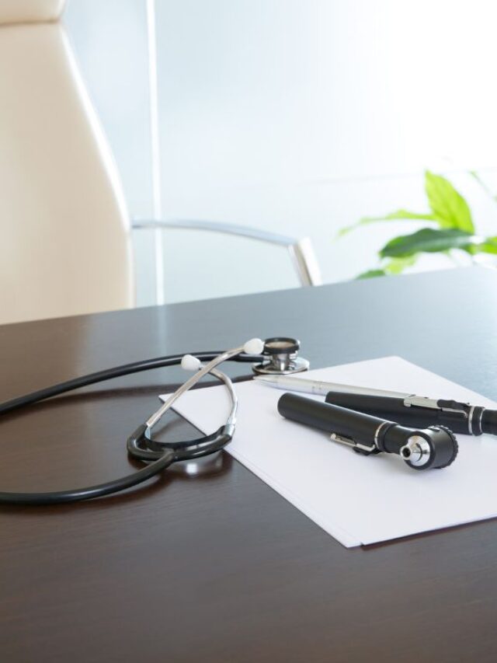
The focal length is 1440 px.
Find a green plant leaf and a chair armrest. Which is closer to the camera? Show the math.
Green plant leaf: at (387, 218), depth ≈ 312.3 cm
Chair armrest: at (290, 243), depth ≈ 208.1 cm
Comparison: 208.1 < 312.3
Closer: chair armrest
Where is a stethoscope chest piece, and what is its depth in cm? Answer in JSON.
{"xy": [281, 357], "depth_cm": 130.5}
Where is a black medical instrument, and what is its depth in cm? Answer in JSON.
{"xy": [373, 432], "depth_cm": 110.6}
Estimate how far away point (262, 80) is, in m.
3.330
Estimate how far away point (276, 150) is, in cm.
342.6
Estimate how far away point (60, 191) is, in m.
2.165
